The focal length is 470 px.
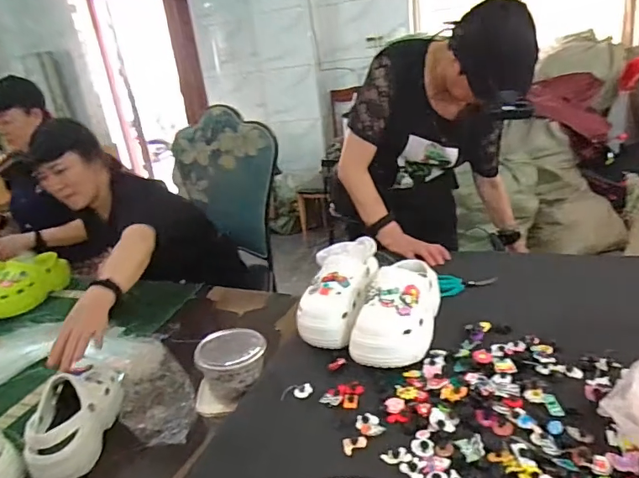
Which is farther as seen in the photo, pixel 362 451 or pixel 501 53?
pixel 501 53

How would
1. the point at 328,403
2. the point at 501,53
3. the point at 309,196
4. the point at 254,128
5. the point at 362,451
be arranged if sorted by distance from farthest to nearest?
1. the point at 309,196
2. the point at 254,128
3. the point at 501,53
4. the point at 328,403
5. the point at 362,451

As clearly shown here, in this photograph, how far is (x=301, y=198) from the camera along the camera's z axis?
2852mm

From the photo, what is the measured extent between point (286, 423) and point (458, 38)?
856 mm

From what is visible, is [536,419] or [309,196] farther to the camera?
[309,196]

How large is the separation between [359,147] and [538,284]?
667mm

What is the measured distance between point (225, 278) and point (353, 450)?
3.392ft

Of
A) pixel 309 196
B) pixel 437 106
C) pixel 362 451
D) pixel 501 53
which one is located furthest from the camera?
pixel 309 196

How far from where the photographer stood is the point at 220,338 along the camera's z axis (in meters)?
0.779

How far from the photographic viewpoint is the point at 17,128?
4.818 ft

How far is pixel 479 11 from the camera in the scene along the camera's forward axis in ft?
3.234

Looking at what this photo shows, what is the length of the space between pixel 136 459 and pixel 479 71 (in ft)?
3.318

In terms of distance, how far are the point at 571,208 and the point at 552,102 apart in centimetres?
52.9

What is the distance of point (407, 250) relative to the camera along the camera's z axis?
108.1 centimetres

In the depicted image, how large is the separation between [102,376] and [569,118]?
2404mm

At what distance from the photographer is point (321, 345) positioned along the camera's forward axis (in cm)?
75.3

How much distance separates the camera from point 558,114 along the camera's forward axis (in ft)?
7.681

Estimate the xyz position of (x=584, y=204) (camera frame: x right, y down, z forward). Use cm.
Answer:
(130.1, -17.1, 230.6)

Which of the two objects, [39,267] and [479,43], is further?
[39,267]

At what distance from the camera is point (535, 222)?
2.348 m

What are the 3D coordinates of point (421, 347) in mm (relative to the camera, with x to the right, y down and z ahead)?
(156, 167, 719)

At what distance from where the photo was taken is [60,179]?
1.189 meters

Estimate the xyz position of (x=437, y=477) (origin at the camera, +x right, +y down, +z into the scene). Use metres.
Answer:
(0.133, 0.270, 0.528)
